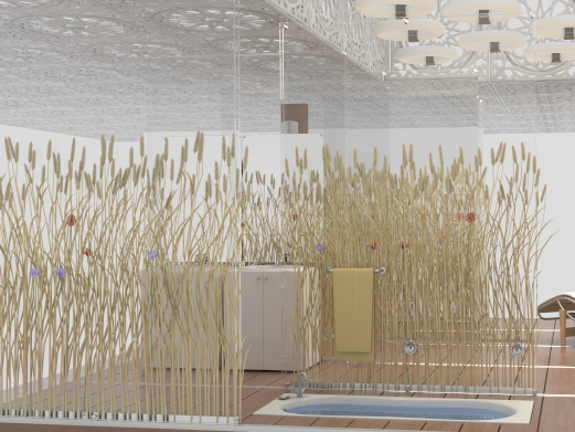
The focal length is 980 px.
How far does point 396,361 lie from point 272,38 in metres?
3.32

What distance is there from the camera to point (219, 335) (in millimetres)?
5820

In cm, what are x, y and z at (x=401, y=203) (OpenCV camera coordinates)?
(79, -8, 677)

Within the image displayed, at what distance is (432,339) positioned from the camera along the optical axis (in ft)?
21.5

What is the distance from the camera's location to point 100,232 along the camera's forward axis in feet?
19.8

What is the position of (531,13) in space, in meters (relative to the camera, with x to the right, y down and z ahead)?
(1.65, -1.37, 6.51)

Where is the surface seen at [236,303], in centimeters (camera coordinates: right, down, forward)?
(-30, 52, 586)

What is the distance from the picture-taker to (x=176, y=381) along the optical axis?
590 cm

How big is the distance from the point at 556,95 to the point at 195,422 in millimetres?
8390

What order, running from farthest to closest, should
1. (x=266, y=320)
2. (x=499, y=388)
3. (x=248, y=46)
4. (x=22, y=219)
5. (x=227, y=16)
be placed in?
(x=248, y=46) > (x=266, y=320) > (x=499, y=388) > (x=22, y=219) > (x=227, y=16)

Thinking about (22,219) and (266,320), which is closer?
(22,219)

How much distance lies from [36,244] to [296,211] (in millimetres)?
1800

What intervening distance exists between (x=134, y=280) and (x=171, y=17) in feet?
5.18

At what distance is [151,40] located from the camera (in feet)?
19.5

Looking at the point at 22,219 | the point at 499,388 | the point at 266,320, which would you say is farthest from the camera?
the point at 266,320

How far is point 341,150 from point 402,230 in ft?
2.32

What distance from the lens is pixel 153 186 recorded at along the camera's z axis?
5933 mm

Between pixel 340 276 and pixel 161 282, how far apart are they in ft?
4.66

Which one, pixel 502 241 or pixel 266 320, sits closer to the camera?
pixel 502 241

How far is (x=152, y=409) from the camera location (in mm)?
5940

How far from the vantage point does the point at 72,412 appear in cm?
609

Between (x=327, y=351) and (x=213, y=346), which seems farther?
(x=327, y=351)

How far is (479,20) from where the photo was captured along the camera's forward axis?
6.61 metres
